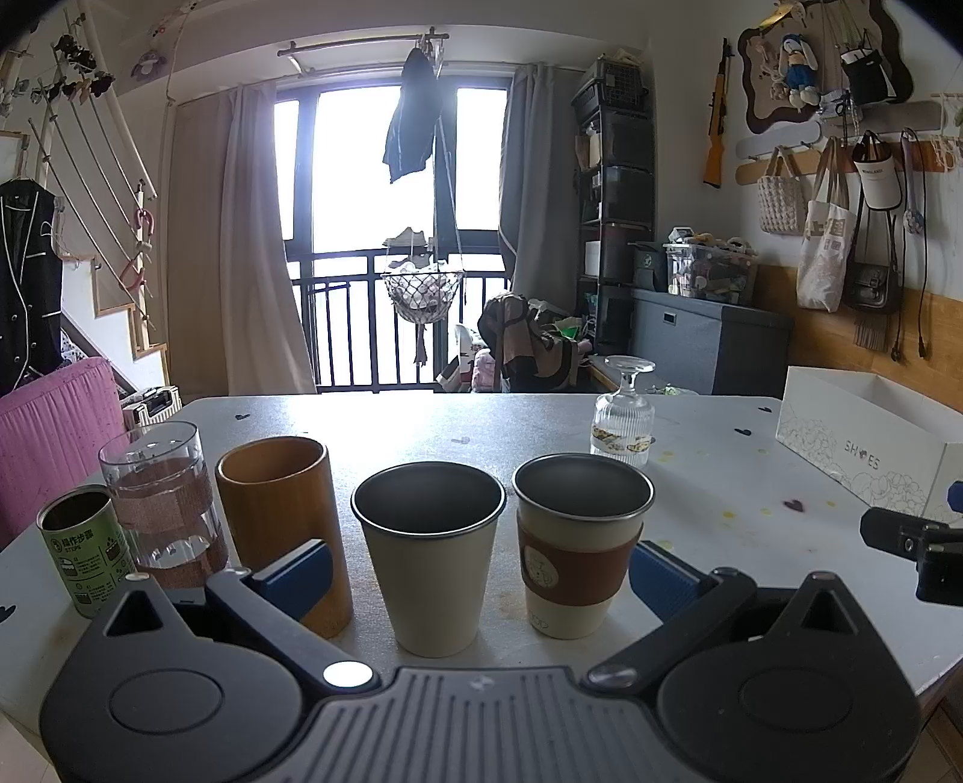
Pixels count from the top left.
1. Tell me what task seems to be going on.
Probably picking up or arranging cups
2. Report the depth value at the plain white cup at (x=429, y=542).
8.1 in
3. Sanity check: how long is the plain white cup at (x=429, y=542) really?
4.5 in
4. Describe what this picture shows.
A gripper faces a white table holding several cups, a green can, a clear glass vessel and a white box, in a cluttered room with hanging bags, storage bins and a bright balcony window.
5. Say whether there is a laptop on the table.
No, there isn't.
